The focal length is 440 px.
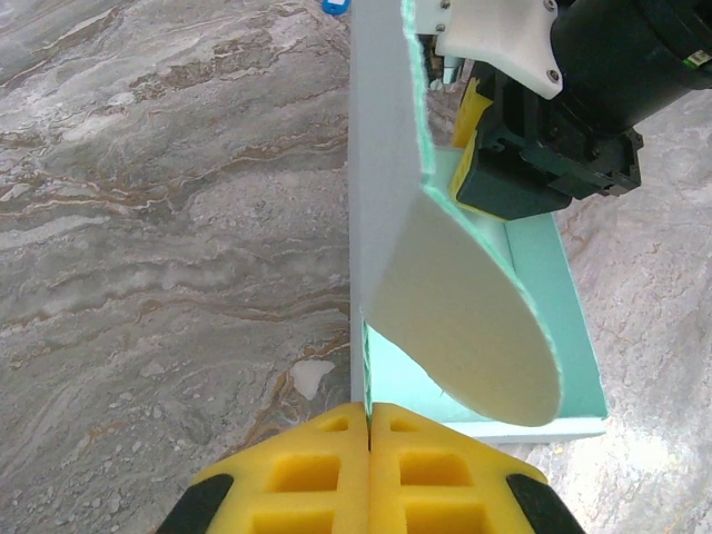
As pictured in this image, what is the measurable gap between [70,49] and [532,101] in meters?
0.333

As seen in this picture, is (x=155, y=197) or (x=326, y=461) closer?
(x=326, y=461)

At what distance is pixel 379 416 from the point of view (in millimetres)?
83

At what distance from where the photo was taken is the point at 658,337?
0.251 meters

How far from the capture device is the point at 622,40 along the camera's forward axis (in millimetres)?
151

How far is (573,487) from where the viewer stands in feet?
0.670

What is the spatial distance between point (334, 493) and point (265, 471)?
0.041 feet

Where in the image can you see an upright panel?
[378, 167]

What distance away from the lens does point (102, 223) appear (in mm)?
248

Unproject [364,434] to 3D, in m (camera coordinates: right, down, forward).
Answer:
(0.001, 0.029, 0.076)

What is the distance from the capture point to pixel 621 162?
7.31 inches

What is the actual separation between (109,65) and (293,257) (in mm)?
213

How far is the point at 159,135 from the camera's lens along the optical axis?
0.287 m

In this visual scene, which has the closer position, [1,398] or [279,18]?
[1,398]

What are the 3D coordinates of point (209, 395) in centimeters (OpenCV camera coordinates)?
(-7.2, 6.1, 20.7)

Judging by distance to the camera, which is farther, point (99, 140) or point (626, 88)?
point (99, 140)

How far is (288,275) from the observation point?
0.245 metres

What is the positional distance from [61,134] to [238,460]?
296 mm
